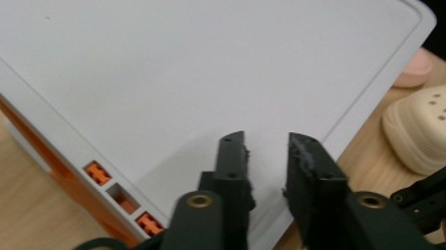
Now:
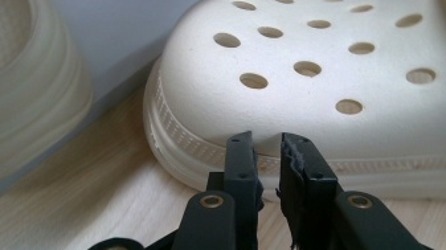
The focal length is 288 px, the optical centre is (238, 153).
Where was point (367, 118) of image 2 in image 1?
out of view
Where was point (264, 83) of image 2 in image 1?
hidden
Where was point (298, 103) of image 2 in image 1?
hidden
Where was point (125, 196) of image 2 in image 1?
out of view
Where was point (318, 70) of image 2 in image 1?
hidden
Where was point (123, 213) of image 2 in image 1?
out of view
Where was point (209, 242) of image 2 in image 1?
on the gripper
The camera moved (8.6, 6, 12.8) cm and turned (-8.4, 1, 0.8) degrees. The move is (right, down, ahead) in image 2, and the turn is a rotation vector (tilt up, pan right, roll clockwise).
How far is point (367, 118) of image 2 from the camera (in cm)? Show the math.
In image 1: out of view, so can't triangulate
Estimated depth ≈ 10.0 cm
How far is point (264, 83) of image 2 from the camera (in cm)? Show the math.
In image 1: hidden, so can't triangulate
Estimated depth ≈ 10.3 cm
